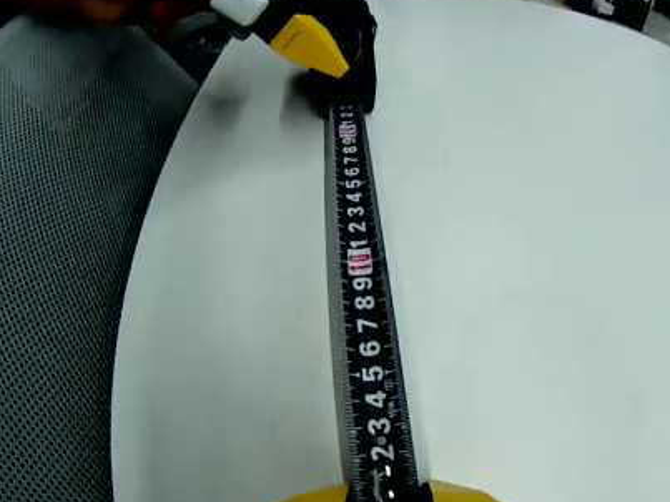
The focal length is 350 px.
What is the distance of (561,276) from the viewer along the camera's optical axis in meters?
0.151

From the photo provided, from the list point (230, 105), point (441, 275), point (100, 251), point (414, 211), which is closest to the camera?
point (441, 275)

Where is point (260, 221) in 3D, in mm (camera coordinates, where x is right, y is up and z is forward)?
(-43, 17, 198)

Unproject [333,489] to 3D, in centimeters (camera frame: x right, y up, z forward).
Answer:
(-0.3, -7.2, 9.0)

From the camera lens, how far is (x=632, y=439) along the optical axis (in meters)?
0.098

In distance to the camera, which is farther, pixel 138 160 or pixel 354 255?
pixel 138 160

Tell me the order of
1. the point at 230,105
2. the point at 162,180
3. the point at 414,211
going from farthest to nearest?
the point at 230,105 → the point at 162,180 → the point at 414,211

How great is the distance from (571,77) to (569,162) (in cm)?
16.3

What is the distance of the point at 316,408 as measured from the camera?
0.135 m

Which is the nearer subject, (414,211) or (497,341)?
(497,341)

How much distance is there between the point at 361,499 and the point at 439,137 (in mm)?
212

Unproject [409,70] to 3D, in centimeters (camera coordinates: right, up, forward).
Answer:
(5.9, 16.4, 28.1)

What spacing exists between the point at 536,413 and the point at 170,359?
0.573 ft

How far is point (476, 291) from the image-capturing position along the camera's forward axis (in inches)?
6.04

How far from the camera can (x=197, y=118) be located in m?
0.287

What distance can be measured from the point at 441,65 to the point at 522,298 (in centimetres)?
23.9

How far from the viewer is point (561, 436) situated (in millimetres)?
109

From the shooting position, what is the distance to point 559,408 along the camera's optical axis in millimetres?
116

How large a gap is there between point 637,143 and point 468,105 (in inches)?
6.10

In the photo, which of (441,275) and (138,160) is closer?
(441,275)

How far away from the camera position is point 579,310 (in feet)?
0.457

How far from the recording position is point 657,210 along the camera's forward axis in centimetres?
16.8

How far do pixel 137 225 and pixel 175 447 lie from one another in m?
0.173
